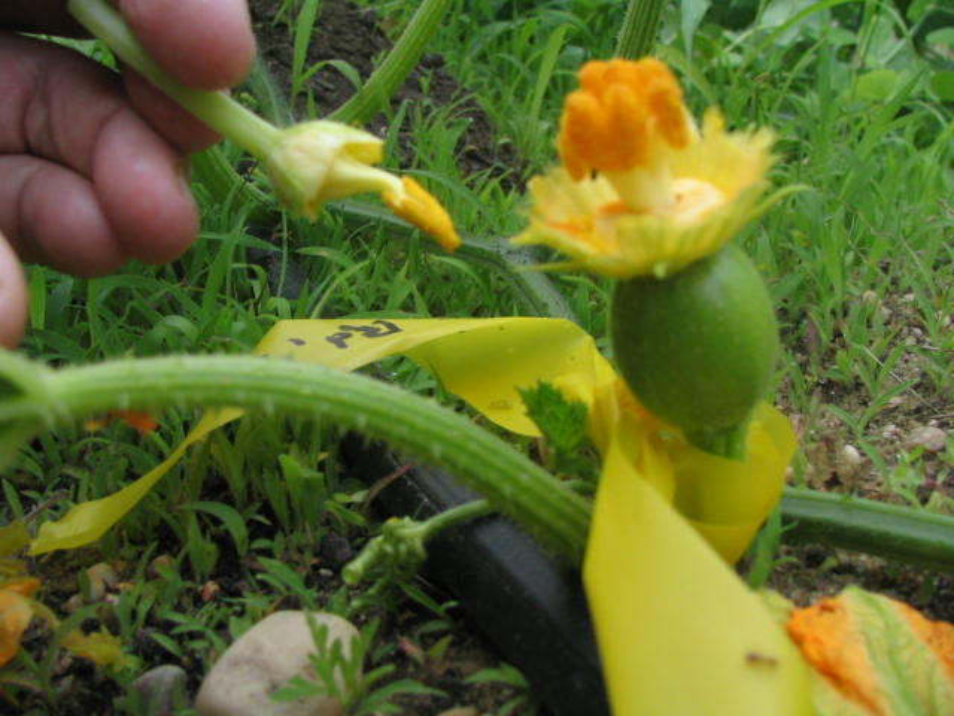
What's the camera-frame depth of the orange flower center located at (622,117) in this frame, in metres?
0.344 m
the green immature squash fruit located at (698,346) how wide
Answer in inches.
1.4 in
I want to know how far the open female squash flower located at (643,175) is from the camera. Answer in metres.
0.356 m
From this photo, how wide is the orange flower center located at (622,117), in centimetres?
2.9 cm
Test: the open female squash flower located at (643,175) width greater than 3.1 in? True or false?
false
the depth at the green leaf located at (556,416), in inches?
15.4 in
